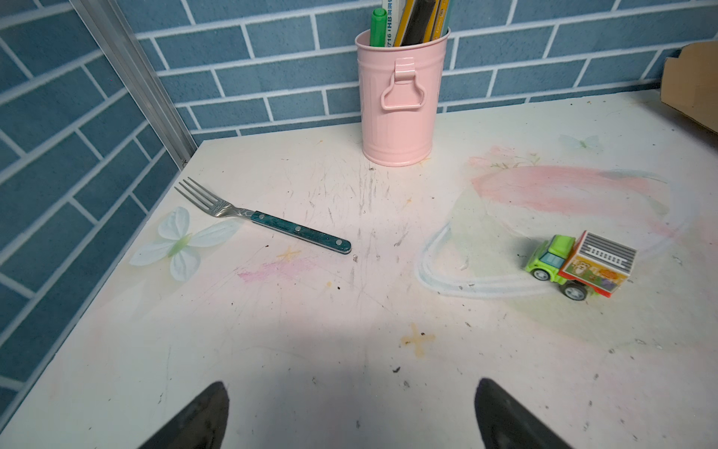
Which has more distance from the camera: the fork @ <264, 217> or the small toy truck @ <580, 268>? The fork
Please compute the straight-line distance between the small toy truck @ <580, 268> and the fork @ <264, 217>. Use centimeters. About 27.6cm
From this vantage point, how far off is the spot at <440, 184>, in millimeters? About 290mm
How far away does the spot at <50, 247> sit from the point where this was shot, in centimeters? About 25.8cm
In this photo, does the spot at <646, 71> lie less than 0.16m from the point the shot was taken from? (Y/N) N
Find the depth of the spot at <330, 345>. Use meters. About 0.189m
